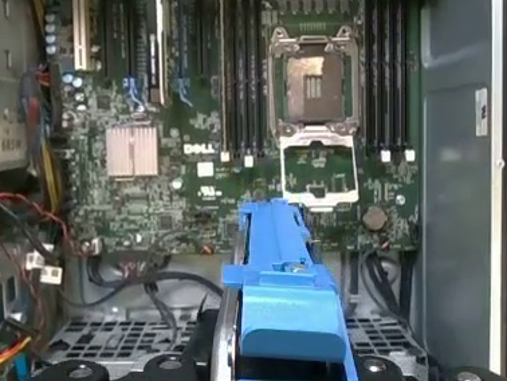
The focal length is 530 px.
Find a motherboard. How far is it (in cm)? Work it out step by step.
Position in the image: (234, 58)
Edges: (51, 77), (418, 69)
Size in pixels = √((418 − 51)² + (77 − 69)²) = 367 px
True size ≈ 31.5 cm
Distance from the camera = focal length × true size ÷ size in pixels = 530 × 31.5 ÷ 367 = 45.5 cm
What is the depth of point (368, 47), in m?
0.46
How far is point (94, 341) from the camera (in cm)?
44.4
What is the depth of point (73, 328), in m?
0.47
